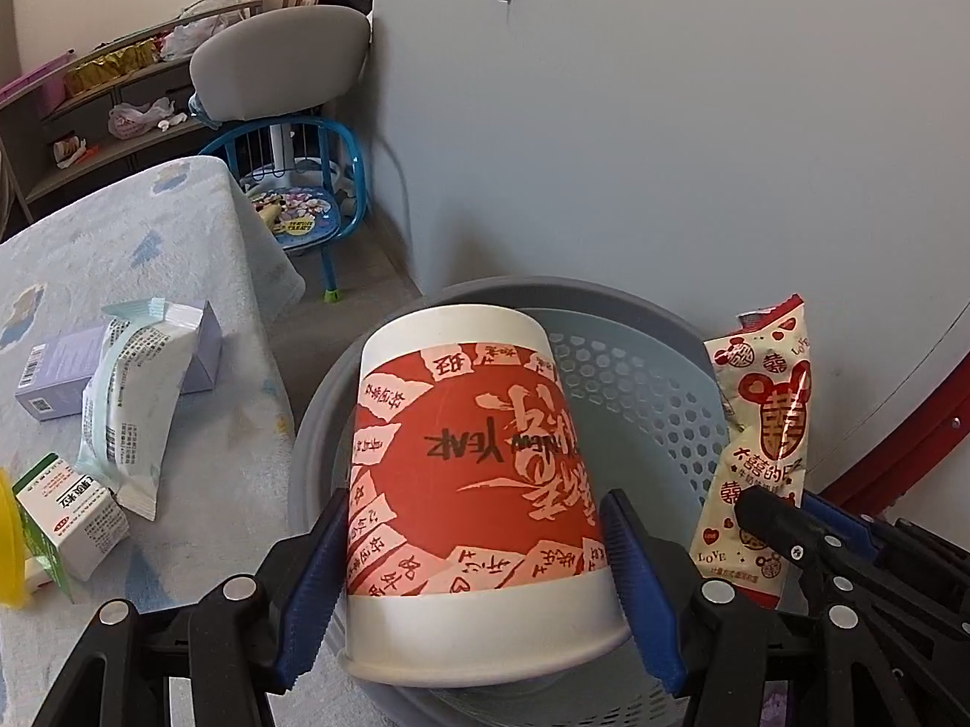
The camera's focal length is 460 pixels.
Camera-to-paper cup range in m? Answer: 0.080 m.
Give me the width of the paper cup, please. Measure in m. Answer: 0.055 m.
